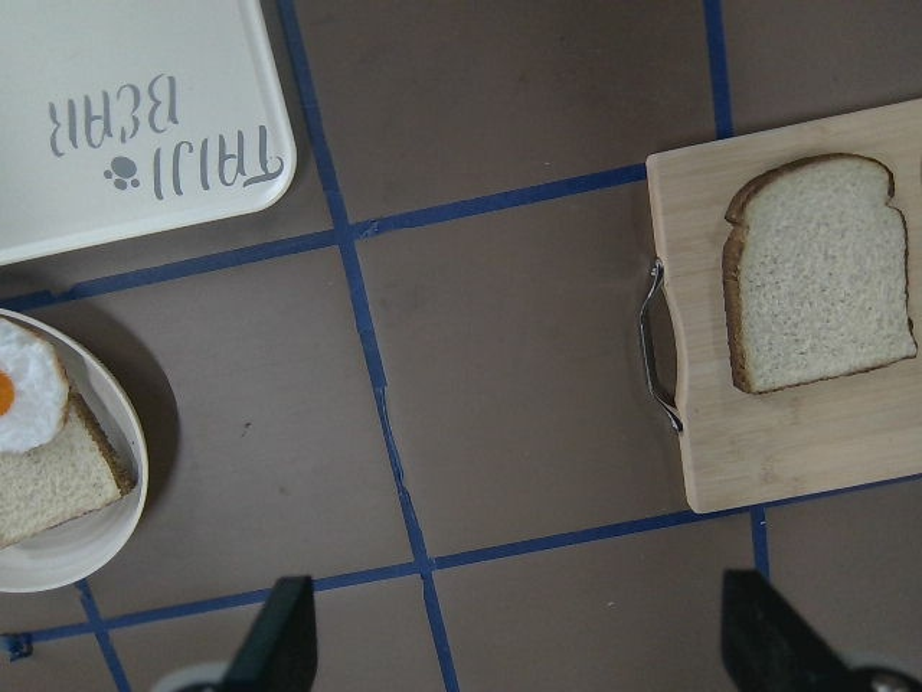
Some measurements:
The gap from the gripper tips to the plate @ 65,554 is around 42.6 cm.
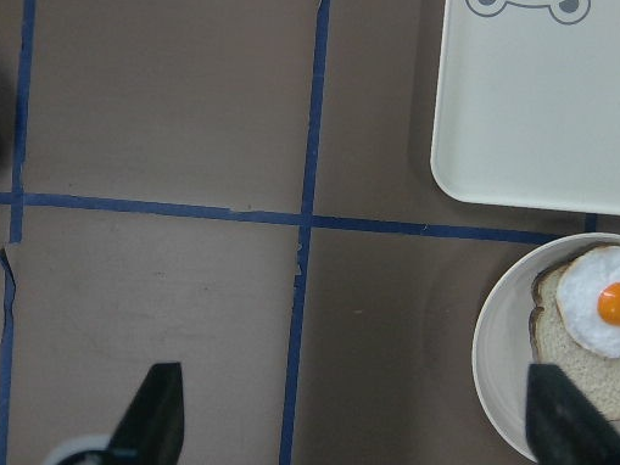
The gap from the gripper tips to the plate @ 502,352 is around 36.1 cm.
